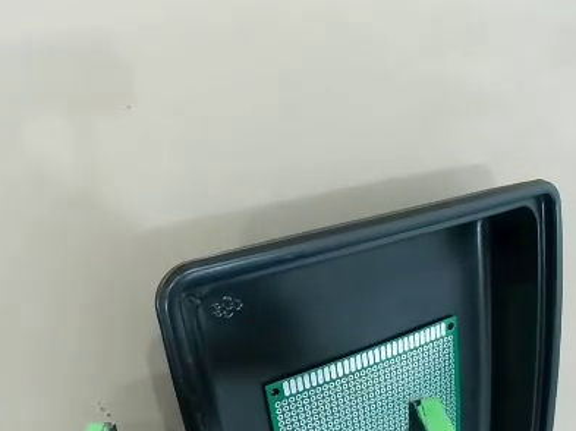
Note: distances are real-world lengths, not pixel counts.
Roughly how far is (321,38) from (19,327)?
0.121 metres

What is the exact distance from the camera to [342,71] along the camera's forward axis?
6.36 inches

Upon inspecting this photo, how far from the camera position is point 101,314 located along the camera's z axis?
138 millimetres

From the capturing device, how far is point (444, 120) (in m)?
0.180

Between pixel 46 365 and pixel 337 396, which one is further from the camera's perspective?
pixel 337 396

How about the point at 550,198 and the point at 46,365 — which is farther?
the point at 550,198

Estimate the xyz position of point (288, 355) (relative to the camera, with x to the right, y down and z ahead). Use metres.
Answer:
(0.000, 0.044, 0.162)

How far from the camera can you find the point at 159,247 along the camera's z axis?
5.63 inches

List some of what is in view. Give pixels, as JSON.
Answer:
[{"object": "tray", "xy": [214, 343]}]

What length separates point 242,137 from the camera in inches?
5.91

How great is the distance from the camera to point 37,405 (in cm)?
13.1

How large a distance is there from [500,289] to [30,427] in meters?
0.167

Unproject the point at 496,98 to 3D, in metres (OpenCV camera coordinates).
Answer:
(0.080, -0.046, 0.190)

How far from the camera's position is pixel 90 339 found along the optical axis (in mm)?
137

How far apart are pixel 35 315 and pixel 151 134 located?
5.8cm

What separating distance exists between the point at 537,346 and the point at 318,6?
0.141 m

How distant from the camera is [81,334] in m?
0.135

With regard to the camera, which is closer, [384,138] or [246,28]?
[246,28]
